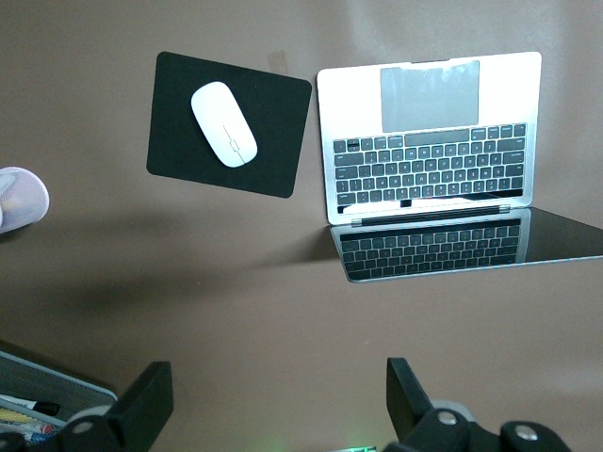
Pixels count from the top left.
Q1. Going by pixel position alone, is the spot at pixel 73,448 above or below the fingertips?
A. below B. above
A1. A.

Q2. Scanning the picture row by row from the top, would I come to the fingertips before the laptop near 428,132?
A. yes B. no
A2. B.

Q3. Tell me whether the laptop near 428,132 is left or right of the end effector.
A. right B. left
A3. A.

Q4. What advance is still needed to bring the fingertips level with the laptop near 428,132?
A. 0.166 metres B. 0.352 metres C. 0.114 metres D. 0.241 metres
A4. B.

